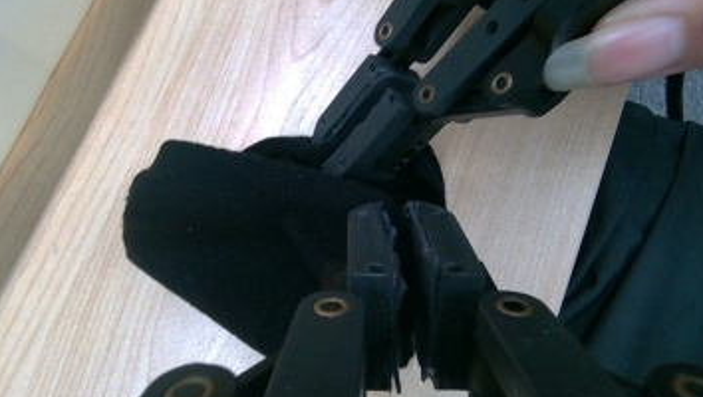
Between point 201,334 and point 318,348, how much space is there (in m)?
0.118

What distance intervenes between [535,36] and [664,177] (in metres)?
0.200

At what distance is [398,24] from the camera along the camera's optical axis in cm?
13.0

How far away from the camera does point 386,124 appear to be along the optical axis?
127 millimetres

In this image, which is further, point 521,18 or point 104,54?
point 104,54

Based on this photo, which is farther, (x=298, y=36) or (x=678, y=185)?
(x=678, y=185)

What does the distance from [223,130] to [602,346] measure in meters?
0.216

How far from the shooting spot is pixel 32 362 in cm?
15.7

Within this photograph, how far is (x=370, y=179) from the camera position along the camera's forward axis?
5.52 inches

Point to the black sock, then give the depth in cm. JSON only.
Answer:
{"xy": [231, 235], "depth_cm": 10.1}

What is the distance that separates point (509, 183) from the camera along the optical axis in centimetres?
17.4

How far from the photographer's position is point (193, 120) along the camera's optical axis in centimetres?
17.5

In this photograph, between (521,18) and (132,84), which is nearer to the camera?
(521,18)

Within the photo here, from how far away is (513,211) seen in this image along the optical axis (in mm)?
172

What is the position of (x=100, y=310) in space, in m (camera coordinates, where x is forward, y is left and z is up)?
(0.161, 0.095, -0.043)

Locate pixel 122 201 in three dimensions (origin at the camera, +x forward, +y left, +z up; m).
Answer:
(0.168, 0.090, -0.001)

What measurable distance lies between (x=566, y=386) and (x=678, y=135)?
11.33 inches

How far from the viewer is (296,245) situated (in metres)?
0.100
